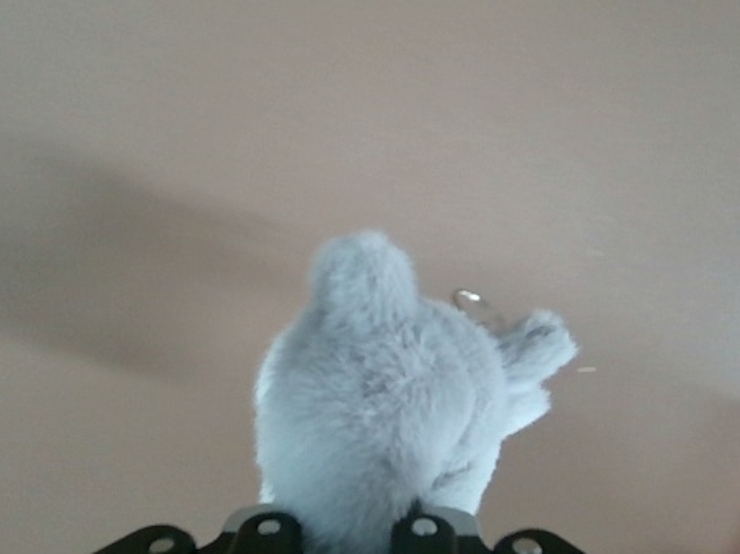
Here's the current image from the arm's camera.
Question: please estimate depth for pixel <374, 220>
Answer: Roughly 357 millimetres from the viewpoint.

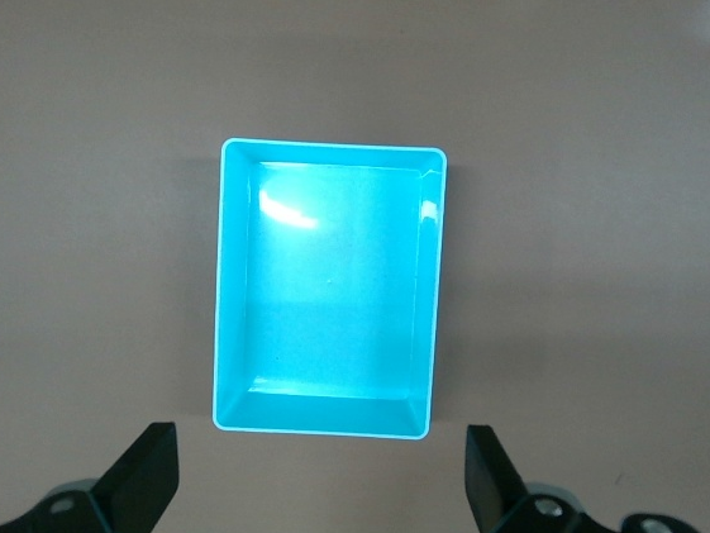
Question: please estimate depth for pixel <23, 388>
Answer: Roughly 636 millimetres from the viewpoint.

